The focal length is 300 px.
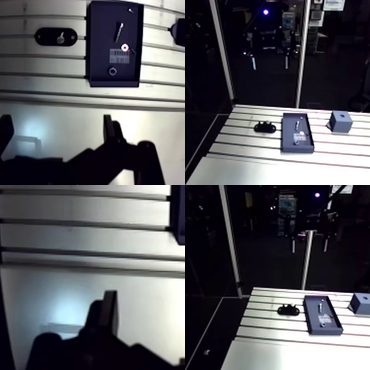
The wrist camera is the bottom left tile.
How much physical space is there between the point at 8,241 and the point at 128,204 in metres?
0.210

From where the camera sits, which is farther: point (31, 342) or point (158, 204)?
point (31, 342)

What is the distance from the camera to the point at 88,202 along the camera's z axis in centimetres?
46.2

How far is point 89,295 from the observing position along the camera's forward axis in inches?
20.28

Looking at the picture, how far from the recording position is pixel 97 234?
48.2cm

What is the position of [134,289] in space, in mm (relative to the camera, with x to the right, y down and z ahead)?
(70, 20, 502)

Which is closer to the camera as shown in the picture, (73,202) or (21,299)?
(73,202)

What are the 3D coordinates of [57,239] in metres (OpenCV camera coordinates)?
(-0.058, -0.062, 0.492)

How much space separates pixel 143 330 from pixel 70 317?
13.3 cm

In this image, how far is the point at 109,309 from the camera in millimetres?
144

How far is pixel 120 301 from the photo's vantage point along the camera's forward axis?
514 millimetres

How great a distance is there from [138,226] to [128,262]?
0.206 ft

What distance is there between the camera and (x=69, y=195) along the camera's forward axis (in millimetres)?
461

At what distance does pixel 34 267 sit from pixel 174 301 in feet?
0.812

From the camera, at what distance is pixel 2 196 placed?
1.541 ft

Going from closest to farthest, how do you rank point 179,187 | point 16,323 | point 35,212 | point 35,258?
point 179,187, point 35,212, point 35,258, point 16,323

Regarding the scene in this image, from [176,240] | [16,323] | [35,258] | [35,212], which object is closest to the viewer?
[176,240]

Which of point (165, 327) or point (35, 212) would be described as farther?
point (165, 327)

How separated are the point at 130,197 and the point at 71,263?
0.147 m

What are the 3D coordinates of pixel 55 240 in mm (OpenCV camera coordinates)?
(-62, -61, 493)

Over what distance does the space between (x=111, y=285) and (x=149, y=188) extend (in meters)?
0.170

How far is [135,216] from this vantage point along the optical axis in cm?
46.4

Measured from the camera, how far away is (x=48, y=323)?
1.815 feet
